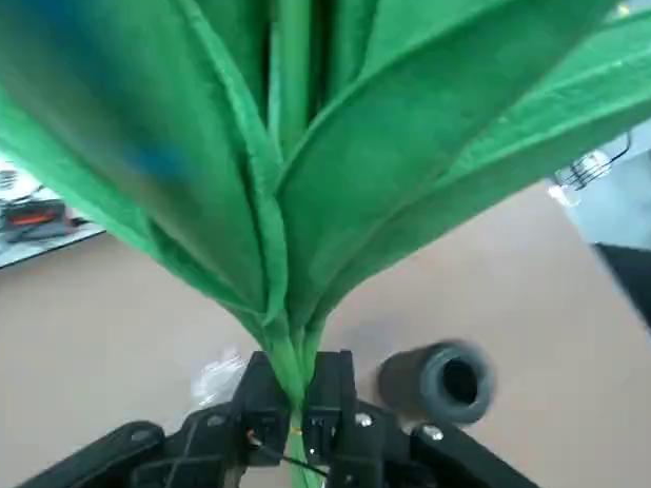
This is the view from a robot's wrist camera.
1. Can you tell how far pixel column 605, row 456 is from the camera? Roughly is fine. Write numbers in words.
Sixty-four centimetres.
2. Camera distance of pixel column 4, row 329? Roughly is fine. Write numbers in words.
Fifty-seven centimetres.
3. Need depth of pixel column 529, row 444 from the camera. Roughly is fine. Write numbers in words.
Sixty-three centimetres.
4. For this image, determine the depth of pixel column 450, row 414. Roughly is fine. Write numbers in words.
Forty-four centimetres.
